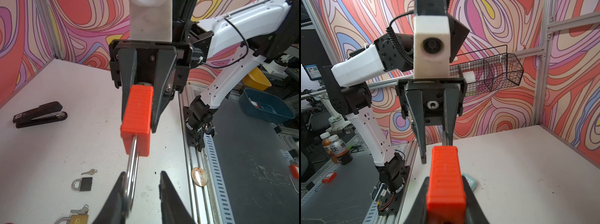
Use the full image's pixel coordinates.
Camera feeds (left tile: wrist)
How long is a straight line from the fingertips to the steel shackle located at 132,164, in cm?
1.9 cm
